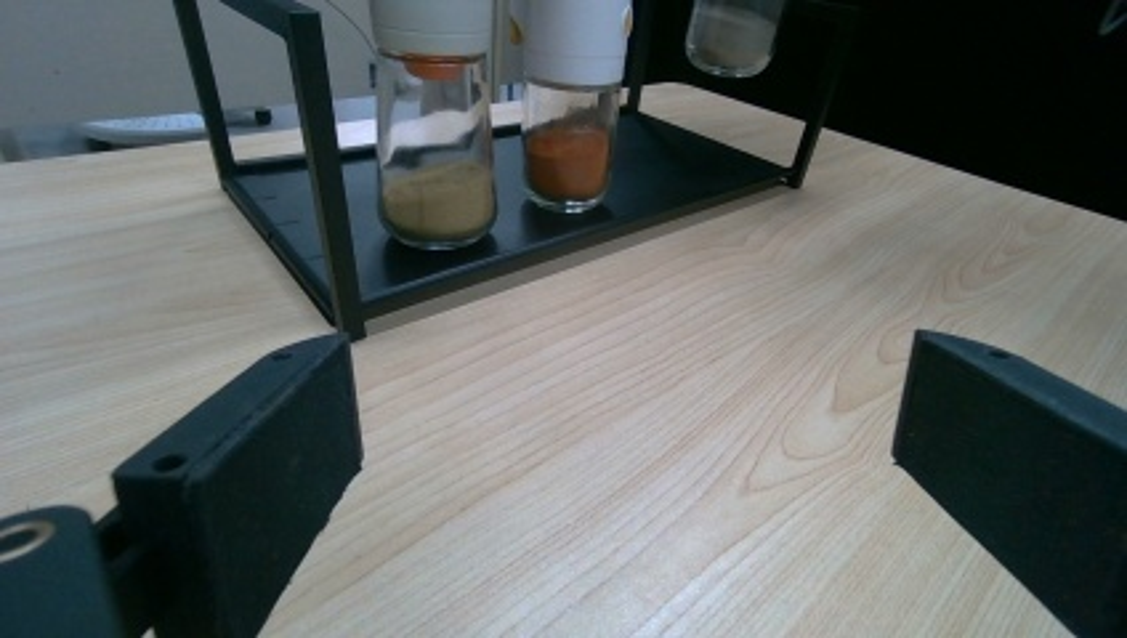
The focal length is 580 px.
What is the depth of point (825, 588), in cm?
20.6
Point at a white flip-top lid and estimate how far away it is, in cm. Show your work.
Location: (413, 33)
Endpoints: (373, 27), (490, 27)
Size in pixels = 490 - 373 = 117 px
Physical size ≈ 5.7 cm
Depth = focal length × physical size / size in pixels = 580 × 5.7 / 117 = 28.3 cm
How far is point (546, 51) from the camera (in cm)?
35.9
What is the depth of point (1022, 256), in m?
0.467
